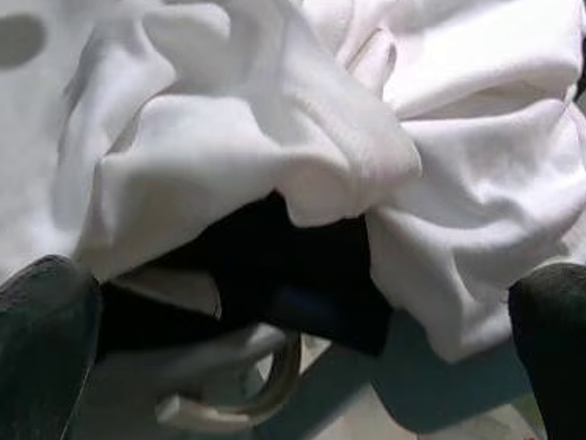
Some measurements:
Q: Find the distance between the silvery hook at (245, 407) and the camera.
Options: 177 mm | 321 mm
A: 321 mm
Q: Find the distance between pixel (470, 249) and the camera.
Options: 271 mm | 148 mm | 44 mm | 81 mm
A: 271 mm
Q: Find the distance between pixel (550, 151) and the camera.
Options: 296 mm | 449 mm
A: 296 mm
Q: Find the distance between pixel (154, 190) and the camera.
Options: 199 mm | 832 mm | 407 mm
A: 199 mm
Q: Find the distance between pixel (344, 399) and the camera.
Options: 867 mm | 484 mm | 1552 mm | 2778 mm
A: 484 mm
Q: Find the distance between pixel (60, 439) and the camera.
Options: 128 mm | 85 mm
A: 85 mm
